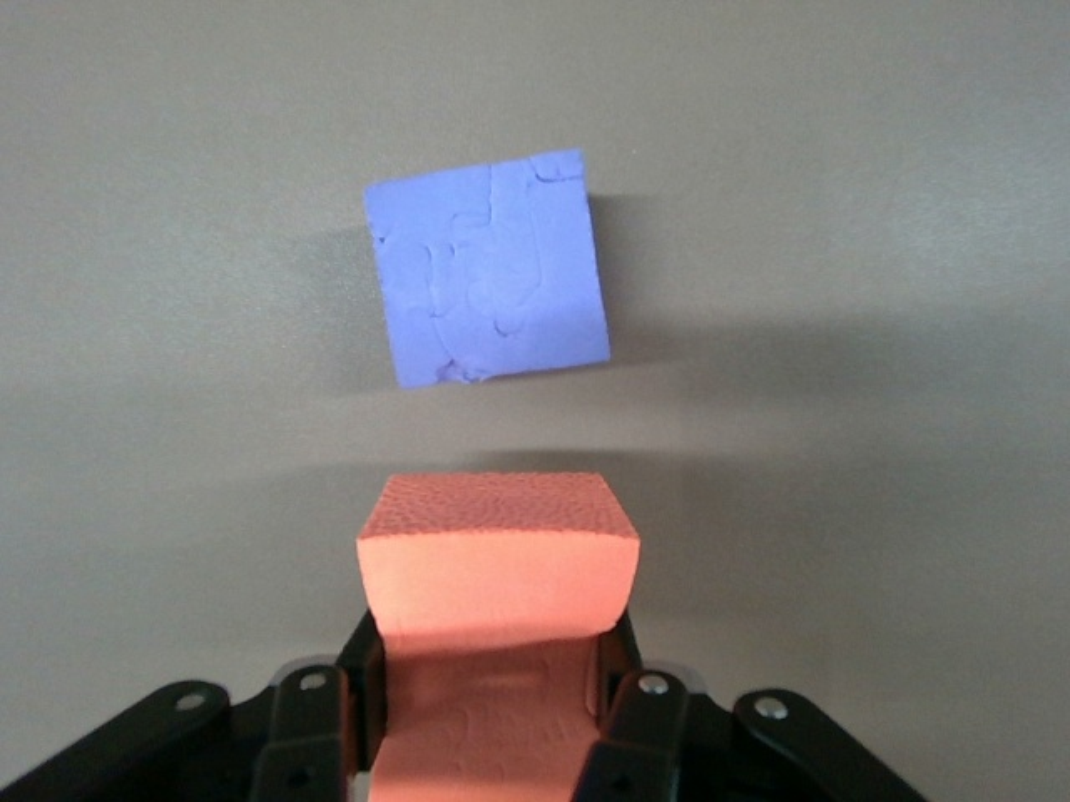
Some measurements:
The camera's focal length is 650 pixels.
How far off is the blue-purple cube at x=485, y=246 from the orange block at x=495, y=575? My estimate is 0.092 m.
distance camera the blue-purple cube at x=485, y=246 Around 0.178 m.
The blue-purple cube at x=485, y=246 less wide than 0.045 m? (yes/no) no
